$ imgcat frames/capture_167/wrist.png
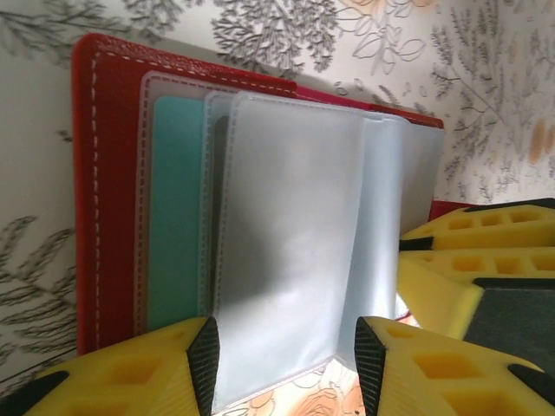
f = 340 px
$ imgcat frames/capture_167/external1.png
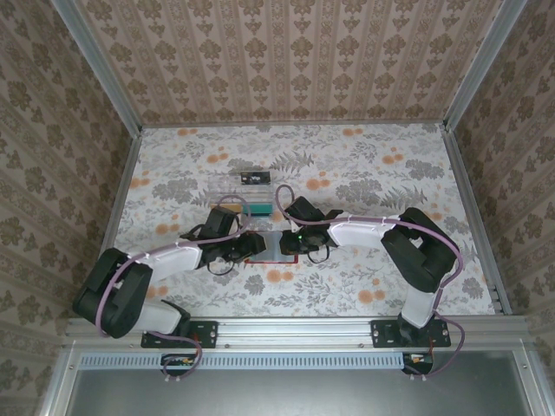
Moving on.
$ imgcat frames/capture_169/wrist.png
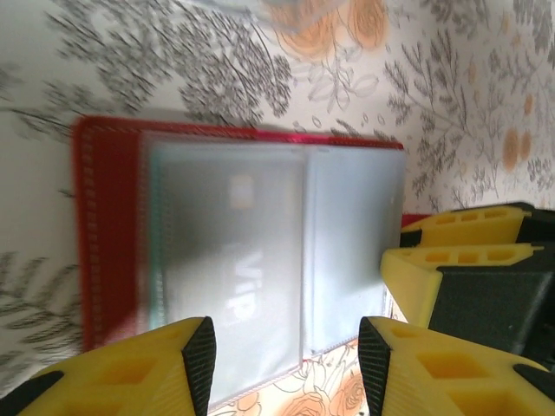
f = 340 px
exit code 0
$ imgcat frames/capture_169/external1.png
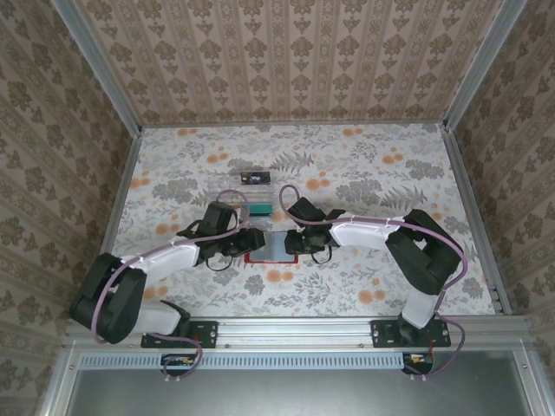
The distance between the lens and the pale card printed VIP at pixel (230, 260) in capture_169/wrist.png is 11.9 centimetres.
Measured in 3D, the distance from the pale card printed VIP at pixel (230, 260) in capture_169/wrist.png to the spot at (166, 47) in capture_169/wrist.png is 7.3 centimetres.
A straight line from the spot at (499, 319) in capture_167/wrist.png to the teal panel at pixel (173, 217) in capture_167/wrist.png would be 10.4 centimetres long.
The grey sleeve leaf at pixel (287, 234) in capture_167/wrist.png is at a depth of 11.0 centimetres.
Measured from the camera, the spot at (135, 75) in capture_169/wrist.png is 10.0 centimetres away.
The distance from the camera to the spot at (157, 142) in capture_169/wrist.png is 10.4 centimetres.
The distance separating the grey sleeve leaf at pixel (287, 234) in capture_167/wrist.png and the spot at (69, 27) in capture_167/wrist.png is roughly 7.7 centimetres.
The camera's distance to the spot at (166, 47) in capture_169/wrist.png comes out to 10.5 centimetres.
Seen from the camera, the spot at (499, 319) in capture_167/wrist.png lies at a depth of 10.6 centimetres.
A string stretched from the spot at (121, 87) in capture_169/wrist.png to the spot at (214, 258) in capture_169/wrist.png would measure 6.0 centimetres.
